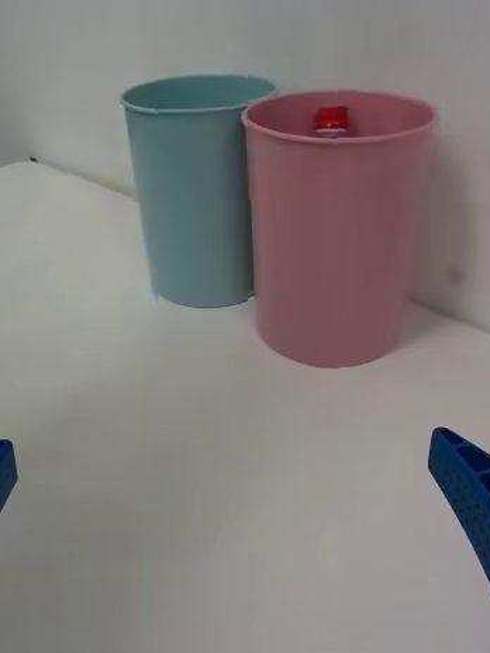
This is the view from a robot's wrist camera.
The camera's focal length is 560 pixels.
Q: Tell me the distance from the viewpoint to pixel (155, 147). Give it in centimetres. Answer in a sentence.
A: The distance from the camera to pixel (155, 147) is 52.6 cm.
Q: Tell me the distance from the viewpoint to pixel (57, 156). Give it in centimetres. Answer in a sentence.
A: The distance from the camera to pixel (57, 156) is 100.0 cm.
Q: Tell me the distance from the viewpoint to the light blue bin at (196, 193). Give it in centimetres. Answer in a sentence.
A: The distance from the camera to the light blue bin at (196, 193) is 54.3 cm.
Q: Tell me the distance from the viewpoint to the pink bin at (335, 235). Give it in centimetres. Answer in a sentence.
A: The distance from the camera to the pink bin at (335, 235) is 45.5 cm.
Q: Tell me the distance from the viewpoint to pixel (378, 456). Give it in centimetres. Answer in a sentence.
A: The distance from the camera to pixel (378, 456) is 44.9 cm.
